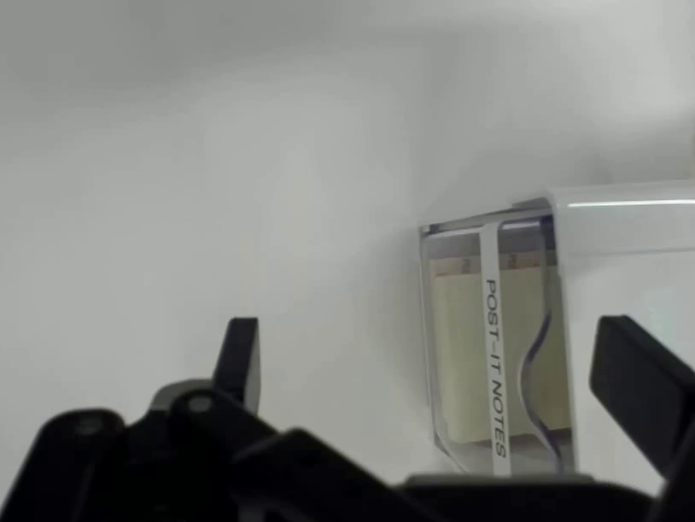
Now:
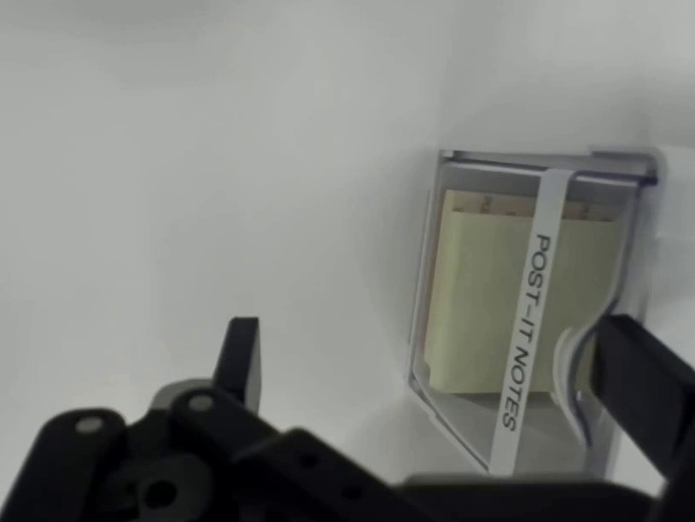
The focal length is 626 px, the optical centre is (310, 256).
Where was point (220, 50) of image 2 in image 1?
[217, 180]
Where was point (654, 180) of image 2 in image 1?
[551, 217]
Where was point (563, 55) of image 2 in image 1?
[515, 127]
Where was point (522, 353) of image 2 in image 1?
[497, 385]
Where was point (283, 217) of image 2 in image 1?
[292, 308]
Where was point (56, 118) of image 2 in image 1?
[92, 257]
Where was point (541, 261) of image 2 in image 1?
[493, 301]
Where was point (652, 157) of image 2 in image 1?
[546, 198]
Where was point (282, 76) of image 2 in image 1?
[271, 190]
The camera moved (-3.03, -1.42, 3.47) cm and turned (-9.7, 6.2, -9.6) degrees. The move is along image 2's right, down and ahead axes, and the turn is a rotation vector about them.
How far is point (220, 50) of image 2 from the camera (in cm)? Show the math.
Same point in image 1: (217, 180)
Lens distortion: small
Corrected for the turn = (217, 180) rotated by (9.7, -6.2, 9.6) degrees = (166, 45)
Parallax in x = 166 − 220 = -54 px
Pixels from centre = 166 − 310 = -144 px
Depth = (focal length × move right − pixels from centre × move ahead) / parallax = (626 × (-3.03) − (-144) × 3.47) / (-54) = (-1896.78 − (-499.68)) / (-54) = -1397.1 / (-54) = 25.9 cm
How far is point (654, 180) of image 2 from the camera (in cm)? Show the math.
Same point in image 1: (551, 217)
Lens distortion: small
Corrected for the turn = (551, 217) rotated by (9.7, -6.2, 9.6) degrees = (492, 147)
Parallax in x = 492 − 654 = -162 px
Pixels from centre = 492 − 310 = 182 px
Depth = (focal length × move right − pixels from centre × move ahead) / parallax = (626 × (-3.03) − 182 × 3.47) / (-162) = (-1896.78 − 631.54) / (-162) = -2528.32 / (-162) = 15.6 cm
